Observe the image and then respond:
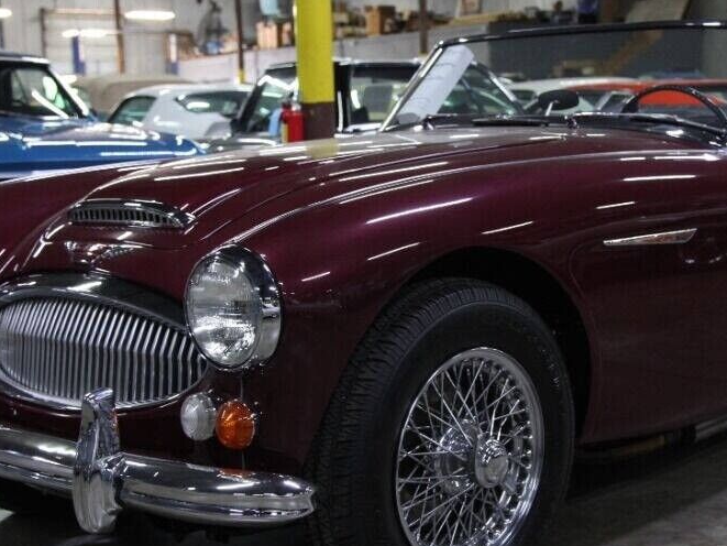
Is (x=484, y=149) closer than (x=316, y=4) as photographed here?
Yes

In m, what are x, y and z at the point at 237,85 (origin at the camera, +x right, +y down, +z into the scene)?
(-1.33, -1.99, 13.32)

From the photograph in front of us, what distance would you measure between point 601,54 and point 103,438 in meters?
2.36

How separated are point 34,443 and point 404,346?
0.77 m

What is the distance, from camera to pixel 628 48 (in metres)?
3.79

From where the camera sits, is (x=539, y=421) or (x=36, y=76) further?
(x=36, y=76)

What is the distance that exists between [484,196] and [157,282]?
692 mm

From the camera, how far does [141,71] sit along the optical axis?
3876cm

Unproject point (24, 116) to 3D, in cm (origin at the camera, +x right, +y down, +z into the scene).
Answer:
(-181, -84, 680)

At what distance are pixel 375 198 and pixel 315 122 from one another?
566 centimetres

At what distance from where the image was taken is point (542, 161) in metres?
2.82

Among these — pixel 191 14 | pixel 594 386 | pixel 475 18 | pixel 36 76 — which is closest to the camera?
pixel 594 386

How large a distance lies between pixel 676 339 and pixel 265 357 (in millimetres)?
1166

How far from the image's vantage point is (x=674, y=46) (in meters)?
3.94

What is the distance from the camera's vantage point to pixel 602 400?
2.82m

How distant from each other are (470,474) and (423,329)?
1.20 feet

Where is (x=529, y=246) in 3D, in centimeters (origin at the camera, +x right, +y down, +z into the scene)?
(35, -6, 261)

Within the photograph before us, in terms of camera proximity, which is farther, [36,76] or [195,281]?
[36,76]

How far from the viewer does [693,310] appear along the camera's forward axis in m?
2.97

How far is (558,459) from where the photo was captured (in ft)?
8.85

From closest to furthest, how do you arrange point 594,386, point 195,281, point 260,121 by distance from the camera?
1. point 195,281
2. point 594,386
3. point 260,121

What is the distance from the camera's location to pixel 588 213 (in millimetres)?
2734

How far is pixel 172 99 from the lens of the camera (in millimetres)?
12618
